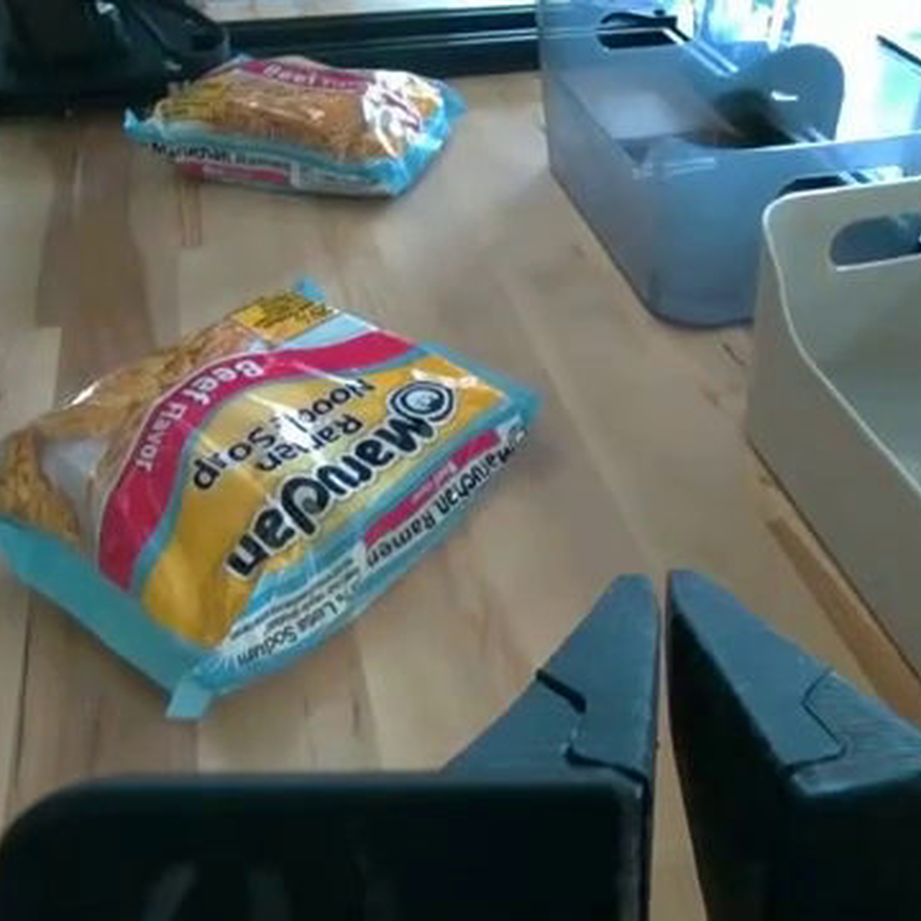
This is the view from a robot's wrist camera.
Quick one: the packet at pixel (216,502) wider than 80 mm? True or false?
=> True.
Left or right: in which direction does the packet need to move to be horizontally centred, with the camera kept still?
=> right
